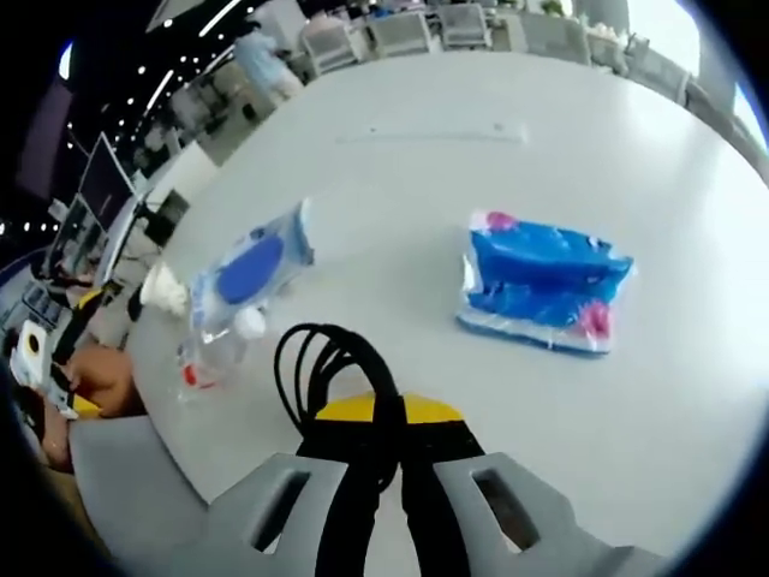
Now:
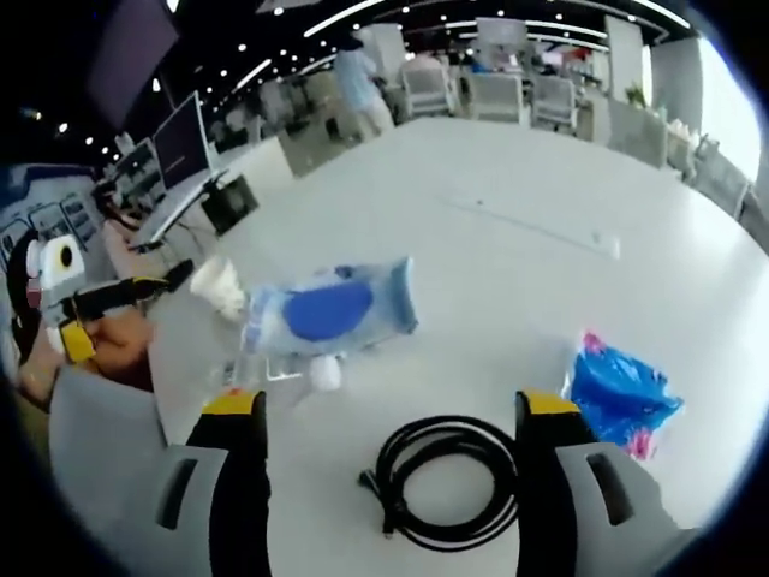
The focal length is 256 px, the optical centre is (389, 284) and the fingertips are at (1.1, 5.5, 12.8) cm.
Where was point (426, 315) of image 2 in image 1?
[331, 243]
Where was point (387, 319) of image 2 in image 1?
[294, 258]
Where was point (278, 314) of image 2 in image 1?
[213, 292]
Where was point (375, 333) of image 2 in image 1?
[286, 274]
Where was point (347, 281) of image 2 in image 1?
[261, 240]
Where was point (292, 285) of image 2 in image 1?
[220, 263]
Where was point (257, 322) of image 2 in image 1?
[199, 306]
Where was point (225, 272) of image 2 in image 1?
[162, 273]
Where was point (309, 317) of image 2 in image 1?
[236, 284]
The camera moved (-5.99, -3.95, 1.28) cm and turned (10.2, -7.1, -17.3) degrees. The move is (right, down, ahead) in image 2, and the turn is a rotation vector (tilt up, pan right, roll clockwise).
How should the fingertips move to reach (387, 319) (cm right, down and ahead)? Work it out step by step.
Match in image 1: (294, 258)
Lens distortion: too large to triangulate
Depth by eye ~ 25.6 cm
Right of the camera = (x - centre x) * depth / focal length = (387 - 389) * 25.6 / 256 = -0.2 cm
Down from the camera = (y - centre y) * depth / focal length = (319 - 284) * 25.6 / 256 = 3.5 cm
From the fingertips = (right, down, depth) - fingertips = (-0.2, 3.5, 25.6) - (1.1, 5.5, 12.8) = (-1.3, -2.0, 12.8) cm
If I closed now, would that point be between the fingertips? no
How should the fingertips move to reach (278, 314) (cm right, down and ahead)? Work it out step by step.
Match in image 1: (213, 292)
Lens distortion: too large to triangulate
Depth by eye ~ 29.6 cm
Right of the camera ~ -13.8 cm
Down from the camera ~ 3.8 cm
From the fingertips = (right, down, depth) - fingertips = (-13.8, 3.8, 29.6) - (1.1, 5.5, 12.8) = (-14.9, -1.7, 16.8) cm
If I closed now, would that point be between the fingertips? no
